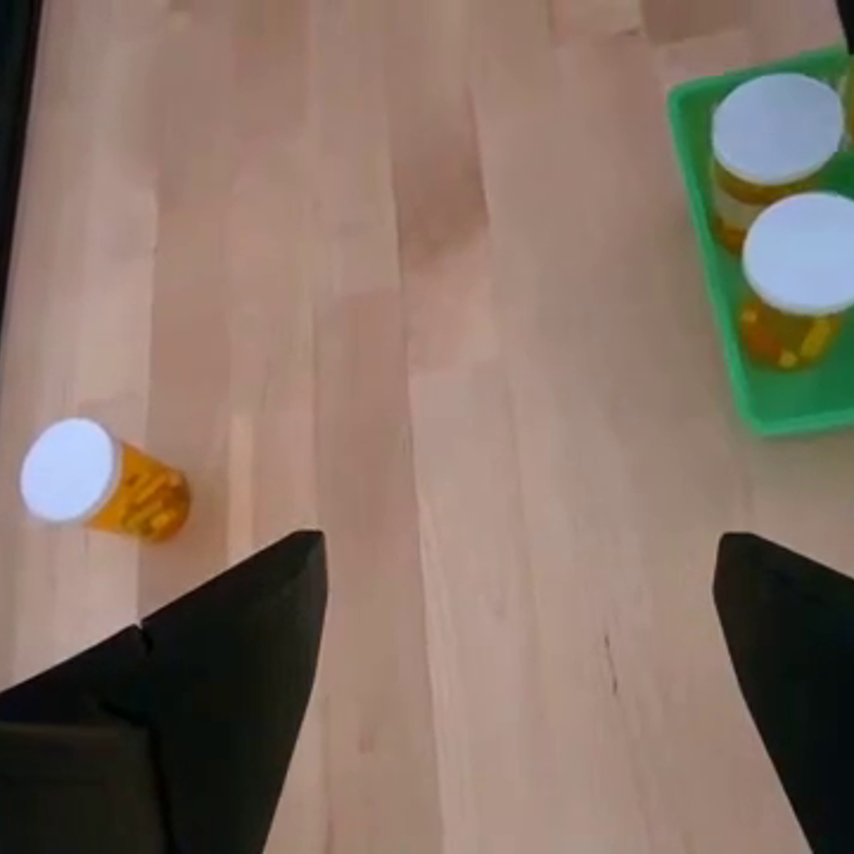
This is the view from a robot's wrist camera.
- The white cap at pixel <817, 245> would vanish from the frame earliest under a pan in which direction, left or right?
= left
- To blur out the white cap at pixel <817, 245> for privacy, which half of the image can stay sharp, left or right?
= left
